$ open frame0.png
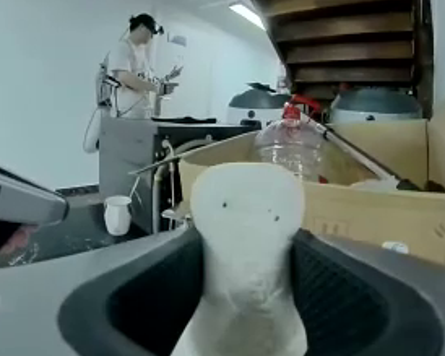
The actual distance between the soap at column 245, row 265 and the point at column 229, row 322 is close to 0.04 m.
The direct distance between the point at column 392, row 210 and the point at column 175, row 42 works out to 3.04 m.
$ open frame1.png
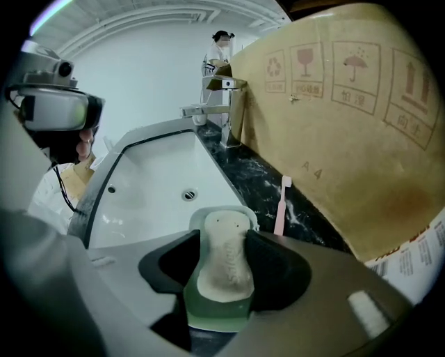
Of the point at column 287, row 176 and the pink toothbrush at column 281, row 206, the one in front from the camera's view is the pink toothbrush at column 281, row 206.
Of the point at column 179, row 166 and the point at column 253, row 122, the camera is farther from the point at column 179, row 166.
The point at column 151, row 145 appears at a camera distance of 0.38 m.
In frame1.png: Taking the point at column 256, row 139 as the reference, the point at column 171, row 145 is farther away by 0.16 m.
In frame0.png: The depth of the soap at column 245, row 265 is 0.10 m.
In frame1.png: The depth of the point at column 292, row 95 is 0.11 m.
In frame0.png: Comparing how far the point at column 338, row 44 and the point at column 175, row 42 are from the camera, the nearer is the point at column 338, row 44.
